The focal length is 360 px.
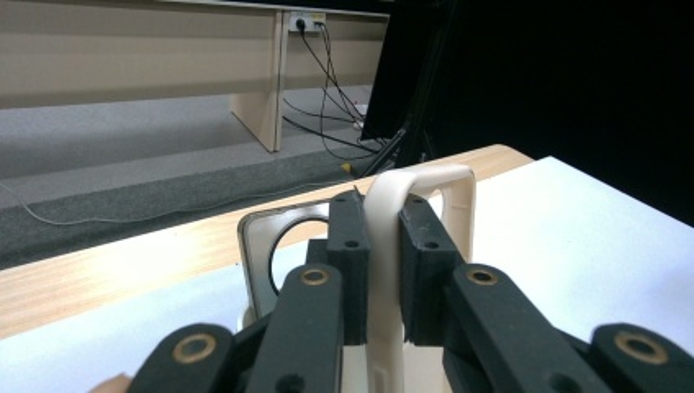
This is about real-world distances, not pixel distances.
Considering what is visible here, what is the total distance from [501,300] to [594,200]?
58.9 centimetres

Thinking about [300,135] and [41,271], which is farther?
[300,135]

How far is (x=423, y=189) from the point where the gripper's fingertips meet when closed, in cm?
2.1

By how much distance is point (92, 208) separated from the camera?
1.30 meters

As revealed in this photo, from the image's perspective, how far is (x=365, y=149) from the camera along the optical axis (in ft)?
6.38

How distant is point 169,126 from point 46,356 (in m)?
1.86

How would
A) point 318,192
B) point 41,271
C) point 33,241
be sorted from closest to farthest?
point 41,271 → point 318,192 → point 33,241

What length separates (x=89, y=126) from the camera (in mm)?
1766

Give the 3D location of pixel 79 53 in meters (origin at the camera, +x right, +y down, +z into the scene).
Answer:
(-0.897, -0.482, 1.180)

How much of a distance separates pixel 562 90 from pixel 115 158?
1.78 meters

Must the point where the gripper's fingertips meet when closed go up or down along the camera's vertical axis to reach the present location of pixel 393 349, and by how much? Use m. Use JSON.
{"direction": "down", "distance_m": 0.036}

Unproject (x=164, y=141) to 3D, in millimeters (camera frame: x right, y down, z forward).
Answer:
(-905, -274, 1754)

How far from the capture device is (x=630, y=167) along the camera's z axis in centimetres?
98.9

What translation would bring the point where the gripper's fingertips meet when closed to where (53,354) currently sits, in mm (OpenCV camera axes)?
(-213, 102, 131)

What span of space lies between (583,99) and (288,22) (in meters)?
1.11

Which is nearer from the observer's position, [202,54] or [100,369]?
[100,369]

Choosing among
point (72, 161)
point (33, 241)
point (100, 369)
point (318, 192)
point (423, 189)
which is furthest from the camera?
point (72, 161)

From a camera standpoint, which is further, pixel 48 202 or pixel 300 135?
pixel 300 135

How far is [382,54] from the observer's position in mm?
1433

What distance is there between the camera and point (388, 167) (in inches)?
65.96

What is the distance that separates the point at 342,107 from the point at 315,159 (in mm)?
465

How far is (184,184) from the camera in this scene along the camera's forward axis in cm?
150.1

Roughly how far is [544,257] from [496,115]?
1.00 metres

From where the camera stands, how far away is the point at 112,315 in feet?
0.90

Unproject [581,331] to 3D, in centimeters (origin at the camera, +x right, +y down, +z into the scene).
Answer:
(22.2, 12.7, 33.3)

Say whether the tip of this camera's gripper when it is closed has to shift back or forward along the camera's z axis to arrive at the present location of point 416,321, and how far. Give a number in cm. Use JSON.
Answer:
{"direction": "back", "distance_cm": 3.2}

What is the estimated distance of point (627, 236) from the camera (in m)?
0.47
